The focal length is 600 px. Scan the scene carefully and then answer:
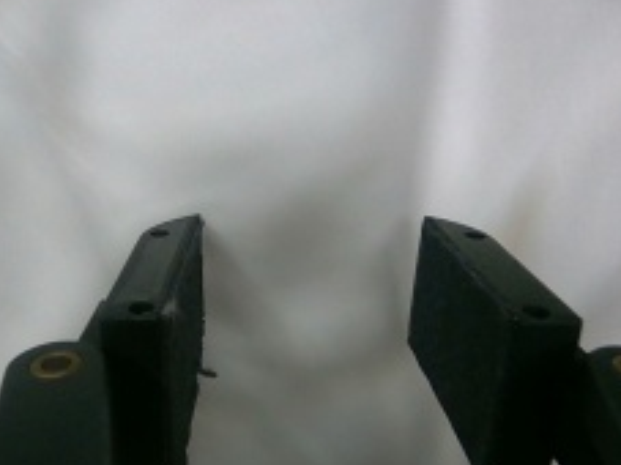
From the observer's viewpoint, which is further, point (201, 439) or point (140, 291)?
point (201, 439)

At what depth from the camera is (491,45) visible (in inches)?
7.49

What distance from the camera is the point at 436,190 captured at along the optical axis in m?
0.17

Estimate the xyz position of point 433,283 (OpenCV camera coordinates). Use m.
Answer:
(0.021, 0.009, 0.107)

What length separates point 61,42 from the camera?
172 mm

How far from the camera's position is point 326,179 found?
6.34 inches

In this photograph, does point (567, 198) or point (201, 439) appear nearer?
point (201, 439)

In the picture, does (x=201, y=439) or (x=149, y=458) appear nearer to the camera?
(x=149, y=458)

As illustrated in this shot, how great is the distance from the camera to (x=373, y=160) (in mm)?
166

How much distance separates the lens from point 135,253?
0.312ft

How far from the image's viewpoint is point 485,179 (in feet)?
0.56

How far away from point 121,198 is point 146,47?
5.1cm

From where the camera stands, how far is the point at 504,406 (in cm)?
7.7

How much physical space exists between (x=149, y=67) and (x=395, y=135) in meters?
0.07

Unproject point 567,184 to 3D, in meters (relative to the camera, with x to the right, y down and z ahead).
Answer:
(0.071, -0.013, 0.173)

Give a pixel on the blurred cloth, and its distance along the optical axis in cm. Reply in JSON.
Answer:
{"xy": [83, 77], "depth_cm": 16.9}

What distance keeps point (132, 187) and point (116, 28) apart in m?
0.06

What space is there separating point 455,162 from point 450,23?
0.05 m
